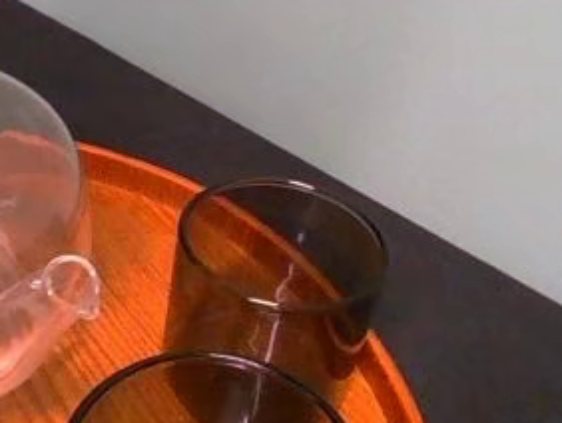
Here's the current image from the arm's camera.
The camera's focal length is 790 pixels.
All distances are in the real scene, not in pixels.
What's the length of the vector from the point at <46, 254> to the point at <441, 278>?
Taking depth into account, the point at <46, 254> and the point at <441, 278> are 196 millimeters apart.
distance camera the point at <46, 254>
The point at <46, 254> has a depth from the camera of 223 millimeters.
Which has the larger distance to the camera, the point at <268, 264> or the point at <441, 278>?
Given the point at <268, 264> and the point at <441, 278>, the farther one from the lens is the point at <441, 278>.
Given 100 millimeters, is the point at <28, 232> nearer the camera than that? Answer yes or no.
no
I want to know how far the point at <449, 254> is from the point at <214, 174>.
Measured point to point, the point at <449, 254> and the point at <214, 174> are 120 millimeters apart.
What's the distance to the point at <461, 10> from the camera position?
Seen from the camera, the point at <461, 10> lies at a depth of 357 millimeters.
